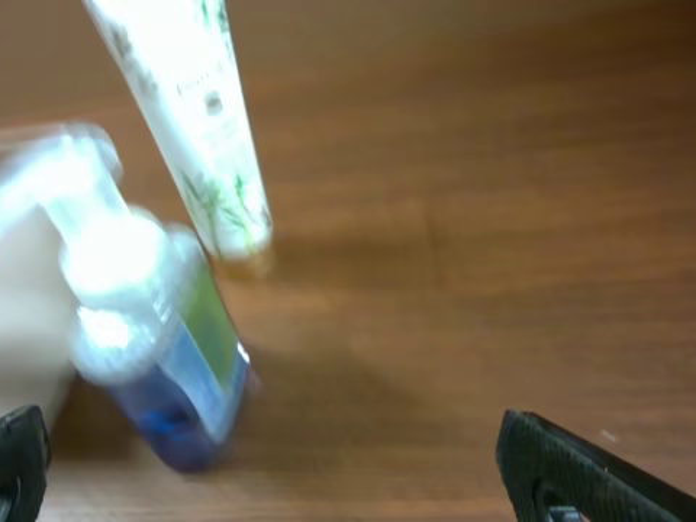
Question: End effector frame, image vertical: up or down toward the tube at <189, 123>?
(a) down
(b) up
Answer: b

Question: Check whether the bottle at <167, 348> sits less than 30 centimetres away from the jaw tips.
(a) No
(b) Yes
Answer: b

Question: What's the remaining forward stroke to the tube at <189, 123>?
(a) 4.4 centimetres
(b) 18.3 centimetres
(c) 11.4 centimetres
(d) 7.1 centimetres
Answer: b

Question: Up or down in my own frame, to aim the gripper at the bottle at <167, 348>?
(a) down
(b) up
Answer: a

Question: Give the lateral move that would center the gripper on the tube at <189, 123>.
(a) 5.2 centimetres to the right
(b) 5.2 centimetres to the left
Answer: b

